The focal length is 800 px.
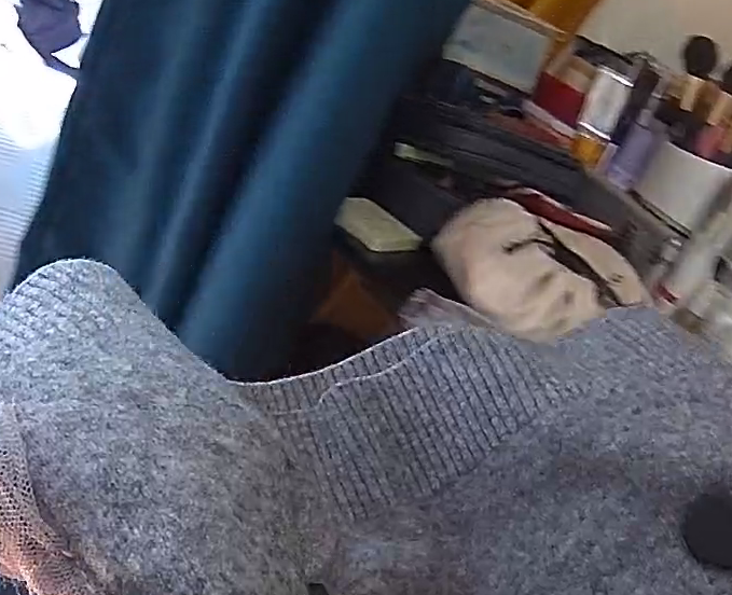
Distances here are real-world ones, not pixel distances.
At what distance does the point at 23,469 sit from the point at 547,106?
3.526 feet

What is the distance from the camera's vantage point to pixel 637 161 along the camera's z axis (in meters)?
1.03

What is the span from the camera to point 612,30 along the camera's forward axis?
1098 mm

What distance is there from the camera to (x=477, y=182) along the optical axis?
3.044 feet

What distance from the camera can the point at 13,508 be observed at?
0.11m

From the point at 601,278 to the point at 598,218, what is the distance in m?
0.21

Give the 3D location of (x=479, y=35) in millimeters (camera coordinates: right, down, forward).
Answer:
(153, -339, 997)

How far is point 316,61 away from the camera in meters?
0.70

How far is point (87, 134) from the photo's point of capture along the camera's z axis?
0.71m

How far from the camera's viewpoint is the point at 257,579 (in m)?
0.11

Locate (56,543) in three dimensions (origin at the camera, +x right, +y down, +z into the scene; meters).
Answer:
(-0.045, 0.035, 0.106)

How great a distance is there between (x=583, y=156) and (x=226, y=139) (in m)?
0.55

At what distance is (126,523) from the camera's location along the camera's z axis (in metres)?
0.11

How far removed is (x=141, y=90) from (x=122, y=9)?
0.08 meters

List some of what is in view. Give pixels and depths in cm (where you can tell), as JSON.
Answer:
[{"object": "teal curtain", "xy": [315, 22], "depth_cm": 69.2}, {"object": "grey knitted sweater", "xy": [444, 474]}]
